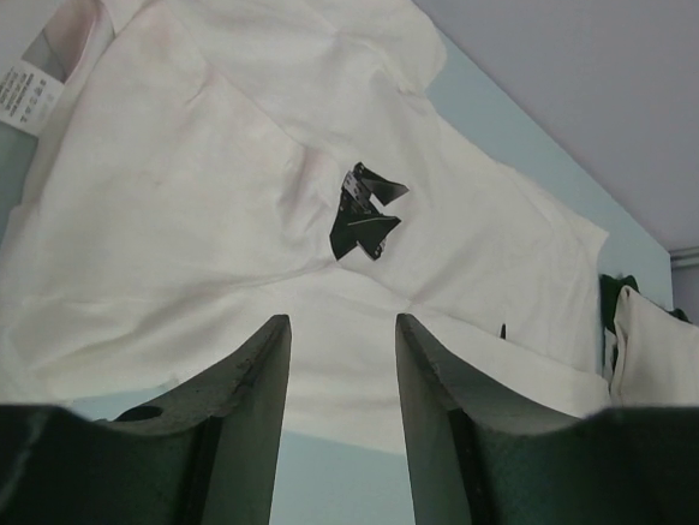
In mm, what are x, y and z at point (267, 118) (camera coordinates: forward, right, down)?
(326, -57, -100)

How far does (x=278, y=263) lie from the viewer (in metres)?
0.31

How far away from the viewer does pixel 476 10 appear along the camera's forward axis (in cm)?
45.8

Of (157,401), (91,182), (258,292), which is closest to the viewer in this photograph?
(157,401)

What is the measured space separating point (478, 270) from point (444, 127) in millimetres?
138

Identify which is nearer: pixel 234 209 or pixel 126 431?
pixel 126 431

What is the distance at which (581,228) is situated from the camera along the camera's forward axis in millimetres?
607

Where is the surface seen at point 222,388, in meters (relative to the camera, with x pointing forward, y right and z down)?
(0.087, -0.024, 0.023)

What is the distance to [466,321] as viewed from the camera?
423mm

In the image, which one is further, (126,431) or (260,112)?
(260,112)

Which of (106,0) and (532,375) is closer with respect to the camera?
(106,0)

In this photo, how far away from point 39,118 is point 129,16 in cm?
8.9

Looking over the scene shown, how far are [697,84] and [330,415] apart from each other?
1.655 feet

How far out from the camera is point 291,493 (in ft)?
0.94

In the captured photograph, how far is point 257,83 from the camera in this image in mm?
327

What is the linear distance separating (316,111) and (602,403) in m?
0.47

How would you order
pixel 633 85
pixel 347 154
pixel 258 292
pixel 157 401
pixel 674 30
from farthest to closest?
1. pixel 633 85
2. pixel 674 30
3. pixel 347 154
4. pixel 258 292
5. pixel 157 401

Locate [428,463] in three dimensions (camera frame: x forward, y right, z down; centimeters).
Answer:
(9.7, 1.6, 4.2)

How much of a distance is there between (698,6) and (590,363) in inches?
14.70

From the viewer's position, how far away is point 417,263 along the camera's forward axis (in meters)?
0.40

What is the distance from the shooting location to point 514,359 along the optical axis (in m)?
0.46

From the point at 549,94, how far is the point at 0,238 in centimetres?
54.4

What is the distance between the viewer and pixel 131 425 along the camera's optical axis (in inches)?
2.51
